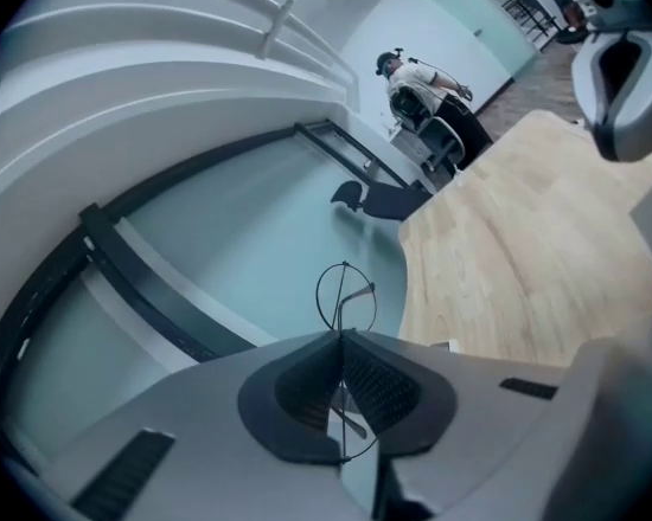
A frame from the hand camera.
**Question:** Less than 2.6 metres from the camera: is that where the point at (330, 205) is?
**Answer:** yes

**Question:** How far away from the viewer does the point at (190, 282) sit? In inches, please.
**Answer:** It's roughly 21.5 inches from the lens.

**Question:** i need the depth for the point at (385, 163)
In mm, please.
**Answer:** 2042 millimetres from the camera.

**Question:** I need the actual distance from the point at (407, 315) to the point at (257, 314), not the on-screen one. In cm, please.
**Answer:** About 50.5 centimetres apart.

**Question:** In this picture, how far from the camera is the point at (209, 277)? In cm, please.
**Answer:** Approximately 59.0 centimetres.

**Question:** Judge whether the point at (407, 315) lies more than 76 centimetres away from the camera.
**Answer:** no

